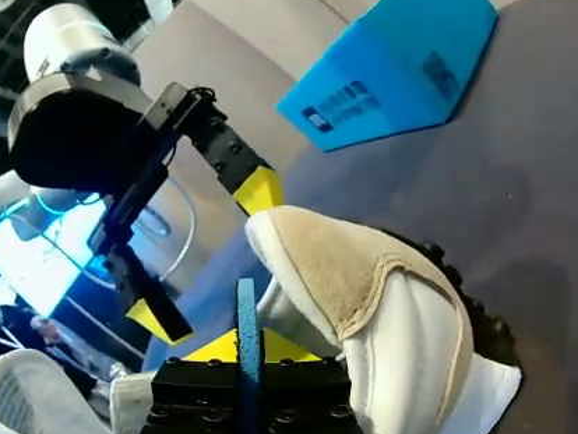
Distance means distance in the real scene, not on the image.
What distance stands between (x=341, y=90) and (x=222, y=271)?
0.440 m

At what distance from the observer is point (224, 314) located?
42.4 cm

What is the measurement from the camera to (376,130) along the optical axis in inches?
15.43

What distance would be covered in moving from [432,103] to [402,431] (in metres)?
0.302

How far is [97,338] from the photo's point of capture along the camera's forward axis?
66.87 inches

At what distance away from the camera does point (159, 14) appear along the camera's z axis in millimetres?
4181

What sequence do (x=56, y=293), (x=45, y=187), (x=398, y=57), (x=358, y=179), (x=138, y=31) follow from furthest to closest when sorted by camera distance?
(x=138, y=31)
(x=56, y=293)
(x=358, y=179)
(x=398, y=57)
(x=45, y=187)

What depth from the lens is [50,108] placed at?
0.332 feet

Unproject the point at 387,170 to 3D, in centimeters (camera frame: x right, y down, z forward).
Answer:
(11.4, -5.2, 32.2)

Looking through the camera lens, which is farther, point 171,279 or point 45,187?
point 171,279

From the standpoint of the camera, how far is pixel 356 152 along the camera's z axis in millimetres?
448

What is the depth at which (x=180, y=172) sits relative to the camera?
175.1cm

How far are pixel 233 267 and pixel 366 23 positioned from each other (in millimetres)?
477

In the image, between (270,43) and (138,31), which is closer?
(270,43)

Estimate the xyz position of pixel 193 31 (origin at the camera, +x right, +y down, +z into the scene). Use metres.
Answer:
(-0.557, -1.167, 1.499)

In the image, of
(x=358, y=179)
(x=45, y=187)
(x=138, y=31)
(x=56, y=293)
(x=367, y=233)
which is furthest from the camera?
(x=138, y=31)

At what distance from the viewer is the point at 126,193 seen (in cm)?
16.9

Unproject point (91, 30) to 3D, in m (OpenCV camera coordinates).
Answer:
(-0.169, -0.171, 0.178)

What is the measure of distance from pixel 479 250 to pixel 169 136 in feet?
0.643

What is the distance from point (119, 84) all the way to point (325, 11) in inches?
85.70

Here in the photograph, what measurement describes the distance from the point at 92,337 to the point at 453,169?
2349 millimetres

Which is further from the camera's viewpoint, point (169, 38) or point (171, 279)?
point (171, 279)

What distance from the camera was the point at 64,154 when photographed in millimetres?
126
